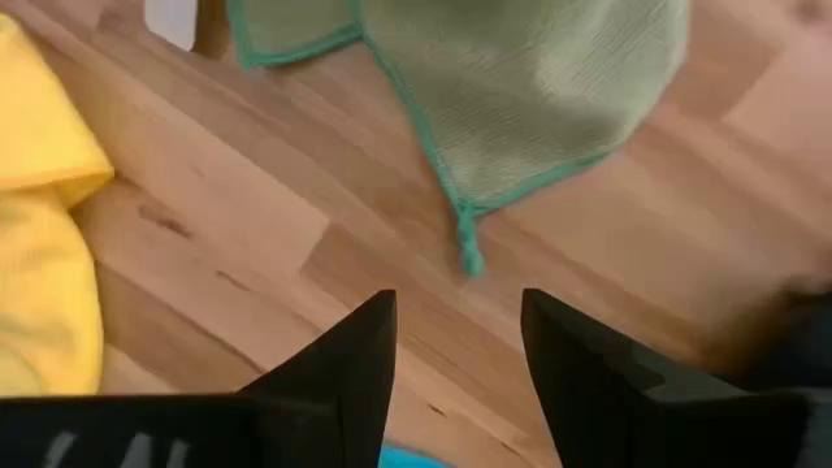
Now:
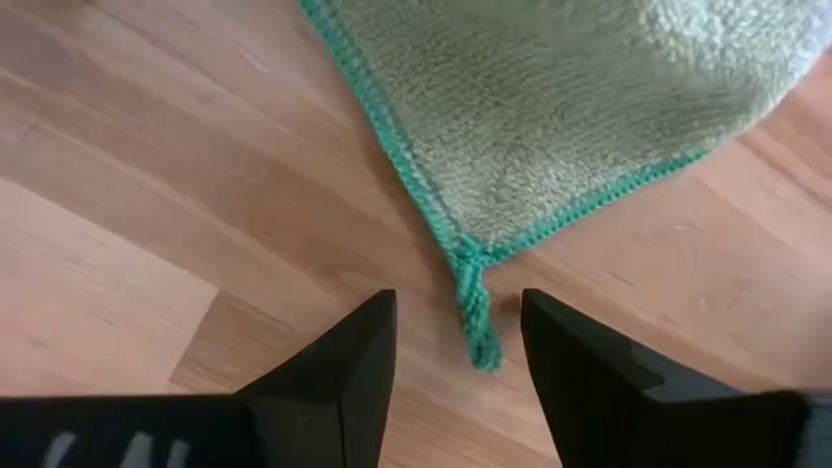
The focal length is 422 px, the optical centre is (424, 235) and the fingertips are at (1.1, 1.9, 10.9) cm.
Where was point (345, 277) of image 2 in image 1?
[401, 219]
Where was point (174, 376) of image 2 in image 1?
[303, 270]
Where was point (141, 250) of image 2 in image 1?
[294, 193]
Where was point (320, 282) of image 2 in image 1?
[387, 221]
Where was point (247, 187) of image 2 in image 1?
[353, 165]
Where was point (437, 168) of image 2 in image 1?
[450, 157]
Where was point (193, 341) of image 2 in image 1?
[315, 250]
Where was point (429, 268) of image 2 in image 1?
[444, 215]
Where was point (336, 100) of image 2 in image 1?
[402, 125]
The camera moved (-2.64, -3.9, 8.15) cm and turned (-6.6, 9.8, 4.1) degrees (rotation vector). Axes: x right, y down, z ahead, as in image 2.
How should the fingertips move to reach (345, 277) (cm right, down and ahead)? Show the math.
In image 1: (401, 219)
Lens distortion: small
Corrected for the turn = (401, 219) rotated by (6.6, -9.8, -4.1) degrees = (324, 173)
Shift in y = 173 − 277 = -104 px
Pixels from centre = 173 − 235 = -62 px
Depth = (focal length × move down − pixels from centre × move ahead) ÷ shift = (422 × (-3.9) − (-62) × 8.15) ÷ (-104) = (-1645.8 − (-505.3)) ÷ (-104) = -1140.5 ÷ (-104) = 11.0 cm
Right of the camera = (x − centre x) × depth ÷ focal length = (345 − 424) × 11.0 ÷ 422 = -2.1 cm
Down from the camera = (y − centre y) × depth ÷ focal length = (277 − 235) × 11.0 ÷ 422 = 1.1 cm
From the fingertips = (right, down, depth) − fingertips = (-2.1, 1.1, 11.0) − (1.1, 1.9, 10.9) = (-3.2, -0.8, 0.1) cm
Would the fingertips close on that exact spot? maybe
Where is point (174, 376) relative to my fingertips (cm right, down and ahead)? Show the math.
In image 1: (303, 270)
Lens distortion: small
Corrected for the turn = (303, 270) rotated by (6.6, -9.8, -4.1) degrees = (222, 234)
Shift in y = 234 − 376 = -142 px
Pixels from centre = 234 − 235 = -1 px
Depth = (focal length × move down − pixels from centre × move ahead) ÷ shift = (422 × (-3.9) − (-1) × 8.15) ÷ (-142) = (-1645.8 − (-8.15)) ÷ (-142) = -1637.65 ÷ (-142) = 11.5 cm
Right of the camera = (x − centre x) × depth ÷ focal length = (174 − 424) × 11.5 ÷ 422 = -6.8 cm
Down from the camera = (y − centre y) × depth ÷ focal length = (376 − 235) × 11.5 ÷ 422 = 3.8 cm
From the fingertips = (right, down, depth) − fingertips = (-6.8, 3.8, 11.5) − (1.1, 1.9, 10.9) = (-7.9, 1.9, 0.6) cm
Would the fingertips close on that exact spot? no
